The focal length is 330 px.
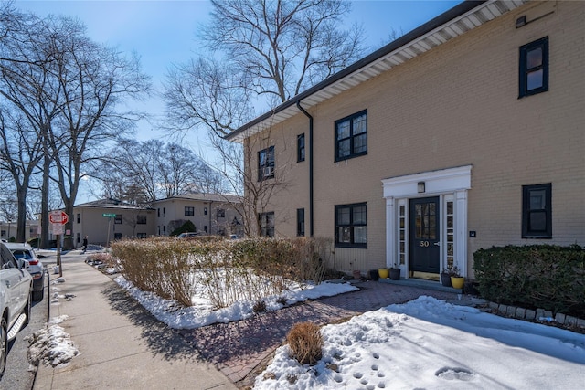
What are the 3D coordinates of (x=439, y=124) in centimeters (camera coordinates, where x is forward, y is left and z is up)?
(816, -358, 172)

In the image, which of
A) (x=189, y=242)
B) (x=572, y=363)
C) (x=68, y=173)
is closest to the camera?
(x=572, y=363)

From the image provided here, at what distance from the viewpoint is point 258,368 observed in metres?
3.95

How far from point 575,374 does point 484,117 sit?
5440mm

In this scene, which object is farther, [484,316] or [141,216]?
[141,216]

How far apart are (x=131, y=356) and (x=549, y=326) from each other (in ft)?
19.0

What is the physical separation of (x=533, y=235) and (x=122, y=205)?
4184 cm

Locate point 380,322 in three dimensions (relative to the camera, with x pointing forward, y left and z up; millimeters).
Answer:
(5047, -1331, -1931)

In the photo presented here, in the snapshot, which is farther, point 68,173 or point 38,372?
point 68,173

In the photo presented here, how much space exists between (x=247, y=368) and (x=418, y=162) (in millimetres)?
6630

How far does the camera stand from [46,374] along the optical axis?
4.01 m

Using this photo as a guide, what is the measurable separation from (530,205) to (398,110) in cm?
404

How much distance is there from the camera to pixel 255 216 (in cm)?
1264

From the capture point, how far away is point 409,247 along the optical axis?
345 inches

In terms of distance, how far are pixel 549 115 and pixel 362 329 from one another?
5376mm

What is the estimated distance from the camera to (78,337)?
5.35m

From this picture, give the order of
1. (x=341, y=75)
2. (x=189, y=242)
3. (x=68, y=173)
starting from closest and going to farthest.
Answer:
1. (x=189, y=242)
2. (x=341, y=75)
3. (x=68, y=173)

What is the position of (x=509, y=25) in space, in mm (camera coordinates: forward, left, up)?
(6883, -4466, 3498)

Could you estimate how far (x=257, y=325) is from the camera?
5.52m

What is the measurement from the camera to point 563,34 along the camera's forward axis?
6164 mm

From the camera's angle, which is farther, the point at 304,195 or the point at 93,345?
the point at 304,195

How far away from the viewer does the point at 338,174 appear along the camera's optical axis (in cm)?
1106

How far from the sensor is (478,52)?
291 inches
